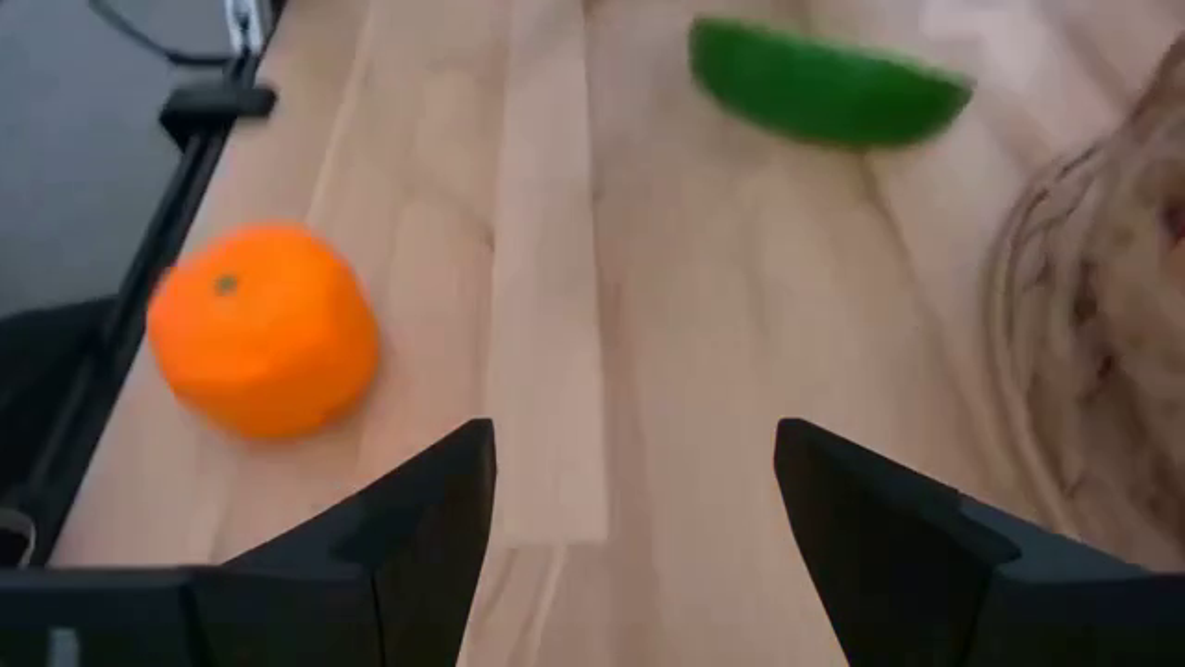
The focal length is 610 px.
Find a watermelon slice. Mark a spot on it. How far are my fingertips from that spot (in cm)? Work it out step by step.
Where the fingertips would meet: at (650, 440), depth ≈ 10.9 cm
Watermelon slice: at (828, 84), depth ≈ 27.4 cm
Forward = object depth - fingertip depth = 27.4 - 10.9 = 16.5 cm
Right of the fingertips ≈ 9.8 cm
Down from the fingertips ≈ -13.4 cm
Total distance = √(forward² + right² + down²) = √(16.5² + 9.8² + (-13.4)²) = 23.4 cm
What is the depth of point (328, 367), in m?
0.206
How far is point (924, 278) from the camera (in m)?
0.261
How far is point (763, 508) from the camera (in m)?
0.210
